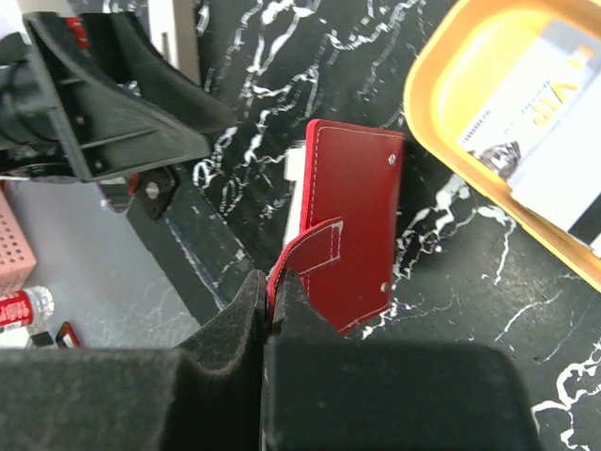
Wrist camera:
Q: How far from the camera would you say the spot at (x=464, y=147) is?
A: 0.268 m
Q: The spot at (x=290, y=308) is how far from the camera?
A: 0.101 m
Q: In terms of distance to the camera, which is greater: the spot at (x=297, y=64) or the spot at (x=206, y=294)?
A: the spot at (x=206, y=294)
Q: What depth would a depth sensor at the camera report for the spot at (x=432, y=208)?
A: 0.290 m
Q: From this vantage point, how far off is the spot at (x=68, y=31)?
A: 0.237 m
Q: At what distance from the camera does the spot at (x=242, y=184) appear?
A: 0.397 m
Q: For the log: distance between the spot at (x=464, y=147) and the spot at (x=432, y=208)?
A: 0.046 m
